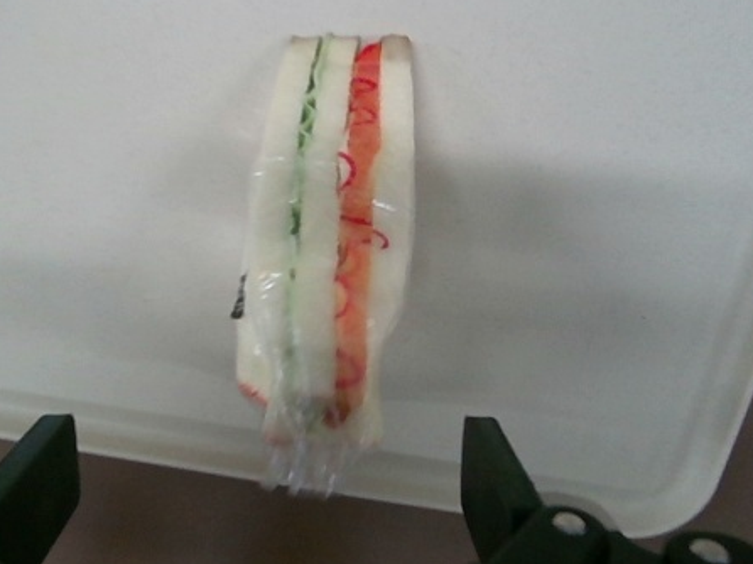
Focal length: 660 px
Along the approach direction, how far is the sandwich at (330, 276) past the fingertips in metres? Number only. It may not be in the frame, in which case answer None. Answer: 0.040
